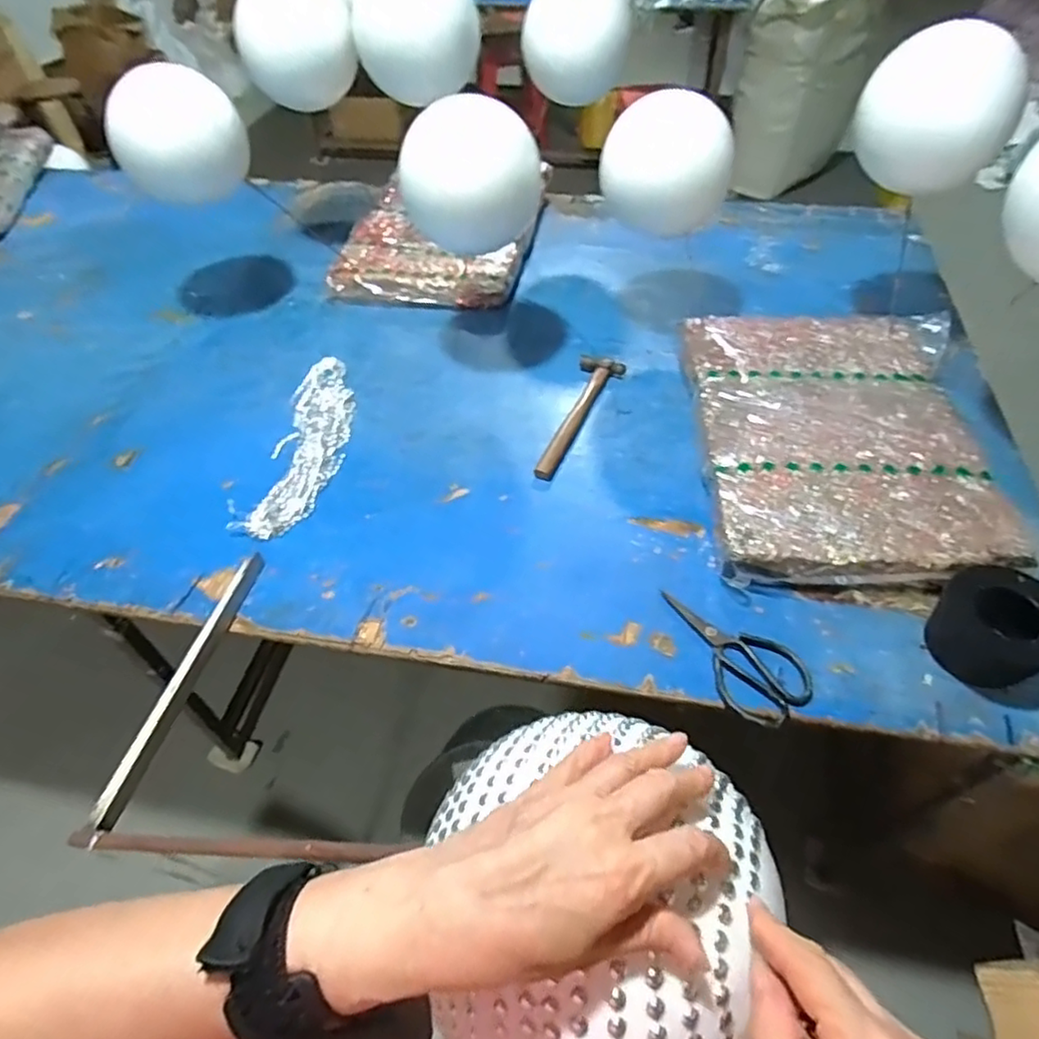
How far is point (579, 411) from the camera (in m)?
0.956
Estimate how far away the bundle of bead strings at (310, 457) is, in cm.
94.8
